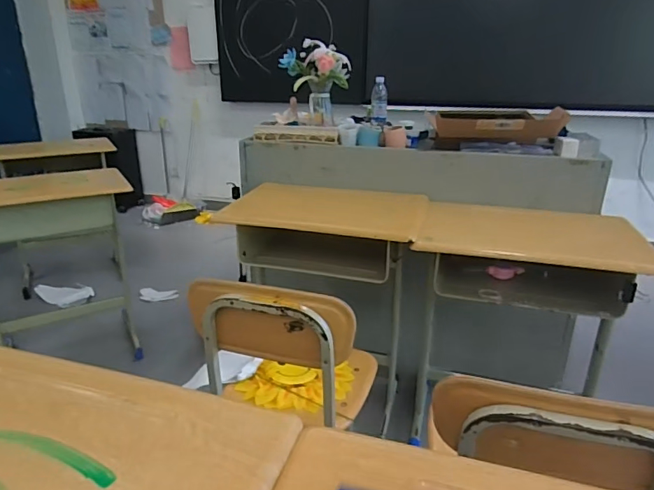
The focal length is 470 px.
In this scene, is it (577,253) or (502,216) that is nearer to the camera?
(577,253)

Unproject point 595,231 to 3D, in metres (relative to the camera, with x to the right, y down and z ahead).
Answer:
(0.705, -0.035, 1.243)

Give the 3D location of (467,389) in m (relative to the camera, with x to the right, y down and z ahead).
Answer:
(0.194, 0.199, 0.649)

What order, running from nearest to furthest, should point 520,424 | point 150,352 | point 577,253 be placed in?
point 520,424, point 577,253, point 150,352

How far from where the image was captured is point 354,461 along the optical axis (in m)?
0.51

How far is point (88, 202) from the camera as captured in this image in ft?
5.87

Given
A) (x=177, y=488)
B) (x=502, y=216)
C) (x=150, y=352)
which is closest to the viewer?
(x=177, y=488)

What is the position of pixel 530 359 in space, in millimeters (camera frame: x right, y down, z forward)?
(706, 397, 1642)

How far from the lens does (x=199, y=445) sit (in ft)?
1.70

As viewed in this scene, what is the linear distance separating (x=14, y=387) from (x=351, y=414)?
68.6 centimetres

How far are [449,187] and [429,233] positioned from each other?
34.3cm

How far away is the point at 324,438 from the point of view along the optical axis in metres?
0.54

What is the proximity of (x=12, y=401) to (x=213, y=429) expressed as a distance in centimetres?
27.5

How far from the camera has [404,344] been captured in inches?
66.86

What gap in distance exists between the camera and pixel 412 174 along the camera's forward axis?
154.9cm

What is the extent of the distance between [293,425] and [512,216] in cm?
102.4

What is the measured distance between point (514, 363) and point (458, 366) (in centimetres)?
18.8

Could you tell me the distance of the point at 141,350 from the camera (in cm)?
198.9

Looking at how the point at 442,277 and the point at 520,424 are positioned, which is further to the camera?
the point at 442,277

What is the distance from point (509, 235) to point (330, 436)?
2.947ft

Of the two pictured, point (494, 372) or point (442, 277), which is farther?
point (494, 372)

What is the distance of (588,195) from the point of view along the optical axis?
4.678ft

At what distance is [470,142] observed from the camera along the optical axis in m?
1.75
